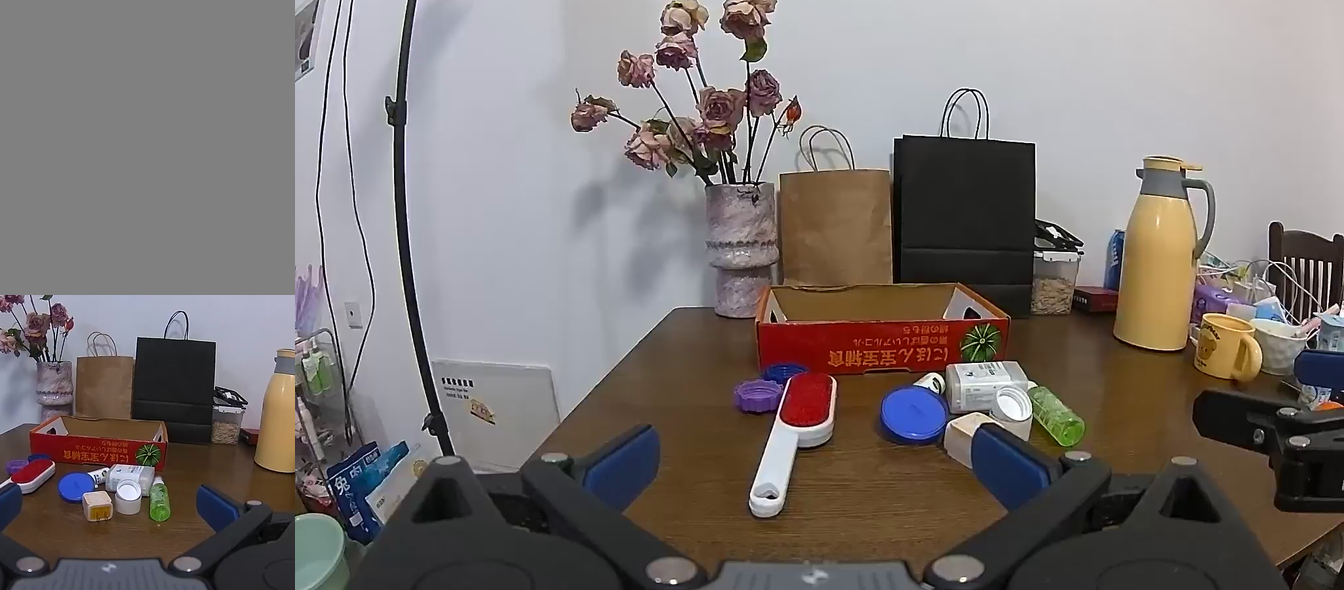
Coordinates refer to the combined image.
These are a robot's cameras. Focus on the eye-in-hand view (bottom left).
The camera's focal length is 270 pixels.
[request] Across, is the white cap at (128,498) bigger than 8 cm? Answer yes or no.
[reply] no
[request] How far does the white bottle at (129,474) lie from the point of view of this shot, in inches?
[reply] 18.9 in
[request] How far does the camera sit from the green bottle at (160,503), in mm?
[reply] 405 mm
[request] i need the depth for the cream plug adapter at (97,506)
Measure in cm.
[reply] 39.1 cm
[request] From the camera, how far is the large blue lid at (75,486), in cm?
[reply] 46.1 cm
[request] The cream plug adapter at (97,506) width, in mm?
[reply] 46 mm
